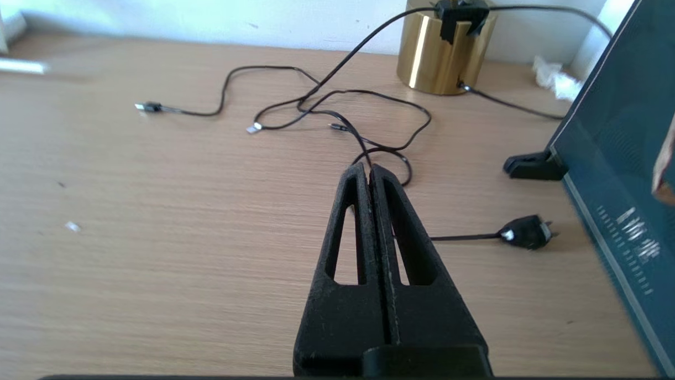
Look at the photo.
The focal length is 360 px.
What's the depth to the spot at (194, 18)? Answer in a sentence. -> Looking through the camera, the spot at (194, 18) is about 54.5 centimeters away.
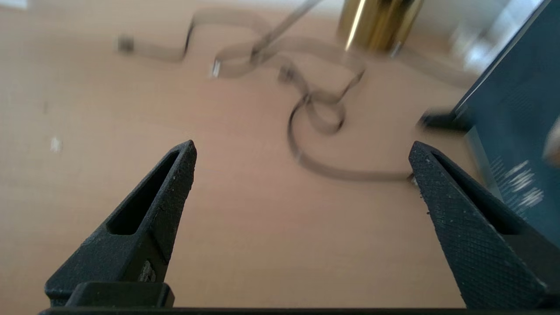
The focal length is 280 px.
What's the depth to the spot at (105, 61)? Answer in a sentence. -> Looking through the camera, the spot at (105, 61) is about 38.9 centimeters away.
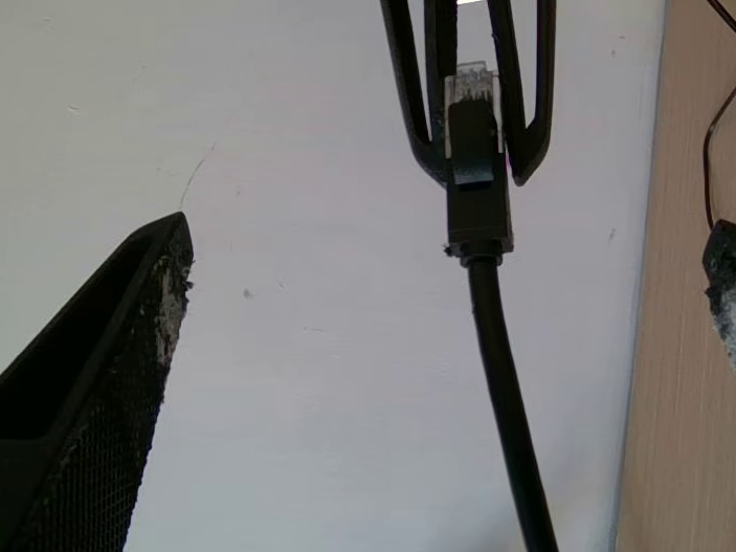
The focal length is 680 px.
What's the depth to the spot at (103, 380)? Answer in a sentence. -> Looking through the camera, the spot at (103, 380) is about 9.1 centimeters away.
